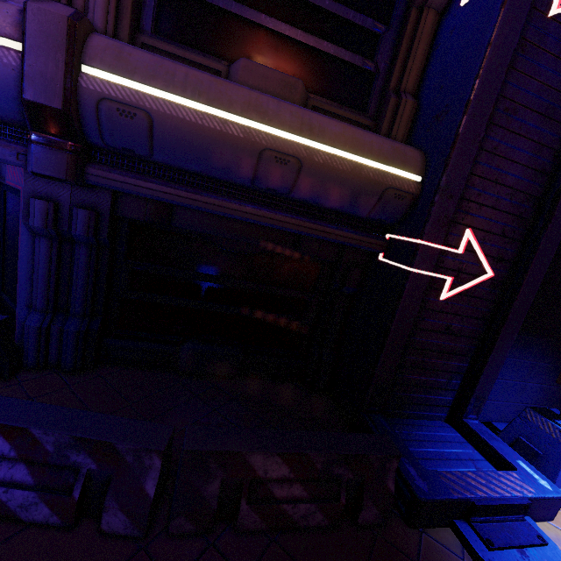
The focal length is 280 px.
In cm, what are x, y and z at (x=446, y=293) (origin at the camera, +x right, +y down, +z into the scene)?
(274, 21, 462)

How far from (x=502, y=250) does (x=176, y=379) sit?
598 centimetres

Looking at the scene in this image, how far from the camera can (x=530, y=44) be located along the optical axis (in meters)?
3.83

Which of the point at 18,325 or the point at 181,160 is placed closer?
the point at 181,160

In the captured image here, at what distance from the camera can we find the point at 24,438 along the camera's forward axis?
8.29 feet

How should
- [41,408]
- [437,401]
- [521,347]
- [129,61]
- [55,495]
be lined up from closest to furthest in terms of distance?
[55,495] → [41,408] → [129,61] → [437,401] → [521,347]

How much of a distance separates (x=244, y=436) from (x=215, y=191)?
3.20 m

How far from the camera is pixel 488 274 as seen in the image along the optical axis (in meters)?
4.41

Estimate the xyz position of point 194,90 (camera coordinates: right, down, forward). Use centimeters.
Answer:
(-103, -227, 336)

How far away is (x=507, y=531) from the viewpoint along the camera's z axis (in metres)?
3.45

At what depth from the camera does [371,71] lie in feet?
15.6

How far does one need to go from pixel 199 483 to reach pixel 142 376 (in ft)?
8.75

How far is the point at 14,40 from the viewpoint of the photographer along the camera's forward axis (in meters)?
2.91

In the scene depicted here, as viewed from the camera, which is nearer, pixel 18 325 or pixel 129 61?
pixel 129 61

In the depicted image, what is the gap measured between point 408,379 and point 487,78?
4.55m

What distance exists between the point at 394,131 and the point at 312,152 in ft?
5.90

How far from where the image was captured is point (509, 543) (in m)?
3.31

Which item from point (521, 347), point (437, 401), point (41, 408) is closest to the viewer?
point (41, 408)

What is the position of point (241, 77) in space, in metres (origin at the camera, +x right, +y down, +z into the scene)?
(-0.57, -2.99, 4.13)

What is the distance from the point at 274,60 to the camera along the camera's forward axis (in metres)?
4.49

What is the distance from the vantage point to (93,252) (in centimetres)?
431

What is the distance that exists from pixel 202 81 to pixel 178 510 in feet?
15.3

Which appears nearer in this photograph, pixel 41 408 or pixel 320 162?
pixel 41 408
